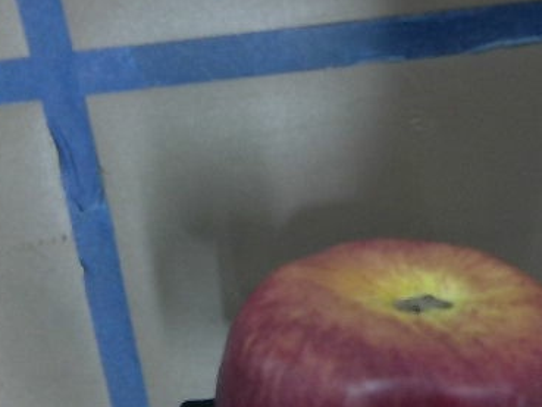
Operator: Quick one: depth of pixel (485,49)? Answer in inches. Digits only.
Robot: 6
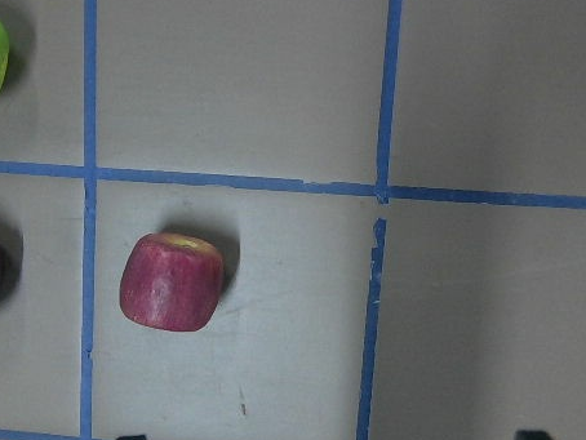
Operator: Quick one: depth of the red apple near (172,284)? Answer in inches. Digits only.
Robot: 17
